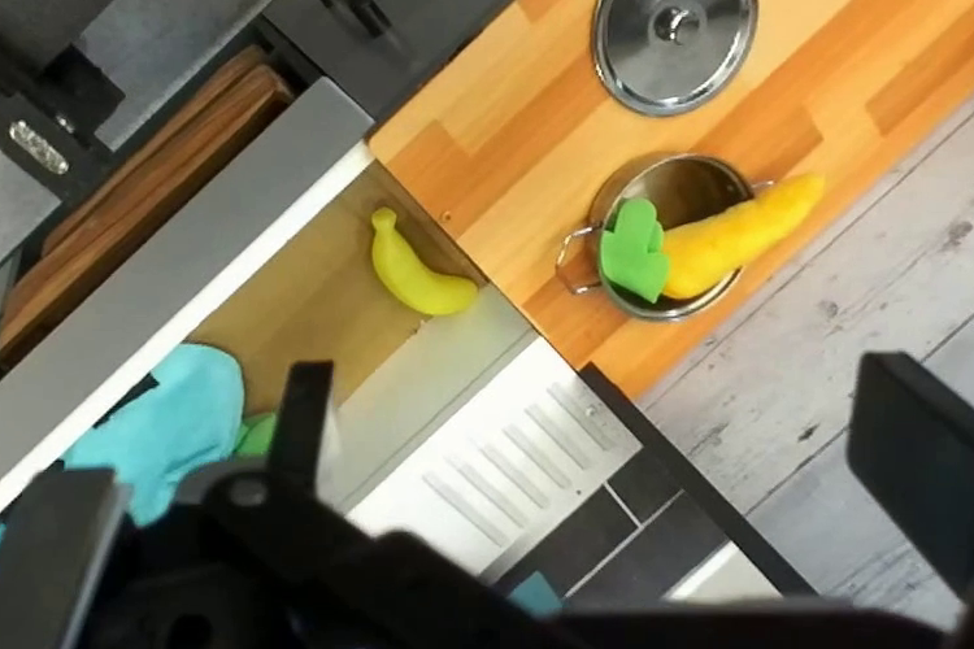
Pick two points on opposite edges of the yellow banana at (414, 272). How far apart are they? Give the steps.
Physical span ≈ 8.1 cm
Edges: (371, 235), (460, 311)
Span in pixels = sqrt((460 - 371)^2 + (311 - 235)^2) = 117 px
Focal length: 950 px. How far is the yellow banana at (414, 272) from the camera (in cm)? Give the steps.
Distance from the camera = focal length * physical span / span in pixels = 950 * 8.1 / 117 = 65.8 cm
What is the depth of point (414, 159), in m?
0.511
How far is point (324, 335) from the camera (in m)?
0.658
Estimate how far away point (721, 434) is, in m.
0.559
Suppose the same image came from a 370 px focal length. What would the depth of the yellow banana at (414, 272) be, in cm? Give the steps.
Distance from the camera = focal length * physical span / span in pixels = 370 * 8.1 / 117 = 25.6 cm
